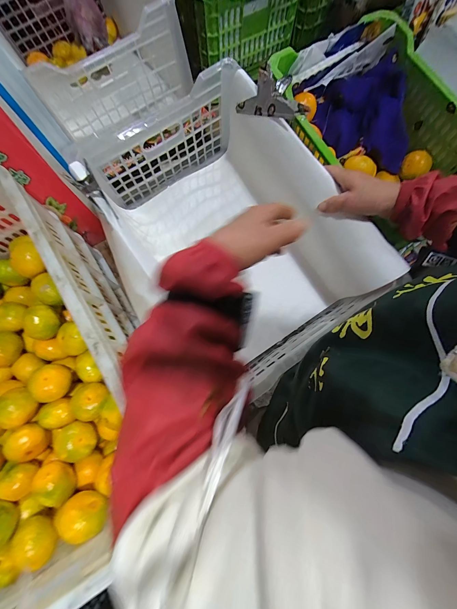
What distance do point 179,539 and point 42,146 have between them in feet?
1.91

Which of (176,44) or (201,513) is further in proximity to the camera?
(176,44)

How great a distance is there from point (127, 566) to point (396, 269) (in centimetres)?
48.3

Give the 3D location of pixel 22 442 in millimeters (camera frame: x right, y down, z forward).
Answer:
(-362, 242, 446)

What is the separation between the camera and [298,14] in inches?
30.82

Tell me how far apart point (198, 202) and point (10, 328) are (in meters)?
0.49

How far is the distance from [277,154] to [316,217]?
141 mm

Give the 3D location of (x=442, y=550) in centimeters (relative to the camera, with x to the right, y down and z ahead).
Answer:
(8.4, 9.6, 9.9)

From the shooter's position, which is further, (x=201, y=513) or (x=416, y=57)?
(x=416, y=57)

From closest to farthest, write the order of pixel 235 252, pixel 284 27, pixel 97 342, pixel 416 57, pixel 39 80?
pixel 235 252 → pixel 97 342 → pixel 39 80 → pixel 416 57 → pixel 284 27

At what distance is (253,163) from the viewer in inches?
21.69

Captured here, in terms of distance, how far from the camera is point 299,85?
1.860 feet

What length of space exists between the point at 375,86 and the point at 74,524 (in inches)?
40.85

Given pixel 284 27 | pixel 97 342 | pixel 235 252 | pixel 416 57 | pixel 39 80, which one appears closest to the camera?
pixel 235 252

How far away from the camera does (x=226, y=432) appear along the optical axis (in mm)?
196

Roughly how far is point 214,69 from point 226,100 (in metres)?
0.06

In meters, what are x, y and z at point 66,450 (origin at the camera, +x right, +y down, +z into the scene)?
(-0.283, 0.255, 0.444)

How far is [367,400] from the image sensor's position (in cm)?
18.5

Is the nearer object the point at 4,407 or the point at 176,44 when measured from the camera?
the point at 4,407

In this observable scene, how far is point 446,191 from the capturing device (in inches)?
12.88

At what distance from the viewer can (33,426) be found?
0.47 meters

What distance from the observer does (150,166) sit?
0.56 m

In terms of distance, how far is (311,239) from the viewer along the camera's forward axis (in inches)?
19.36
